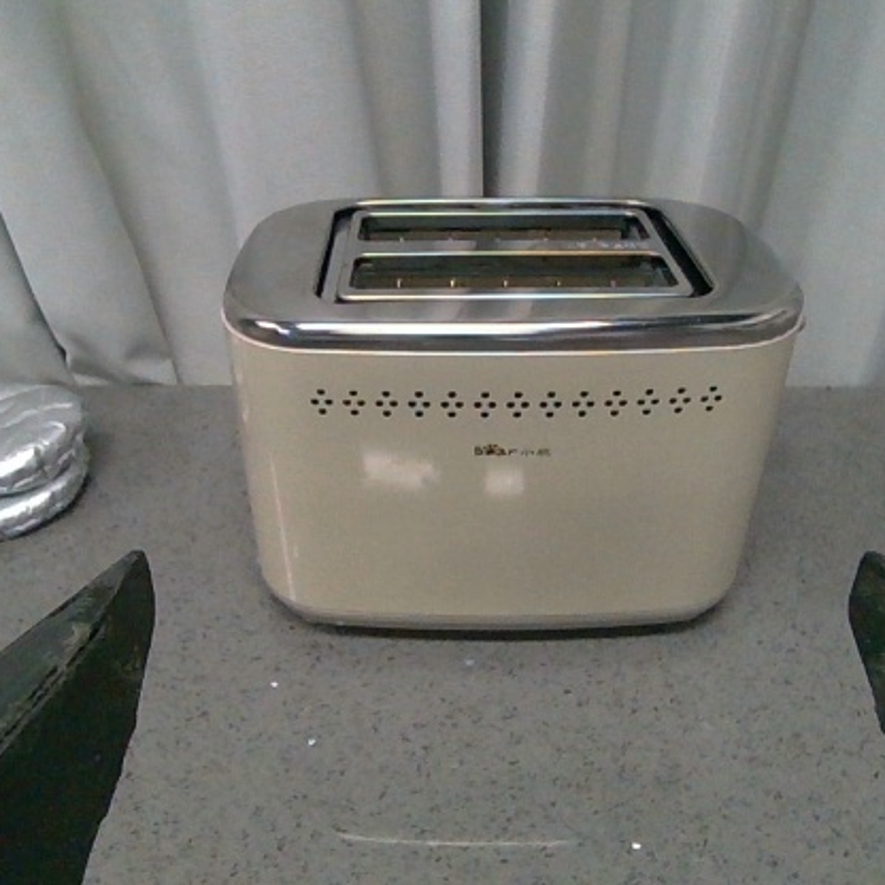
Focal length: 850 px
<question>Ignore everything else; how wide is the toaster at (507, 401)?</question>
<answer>230 mm</answer>
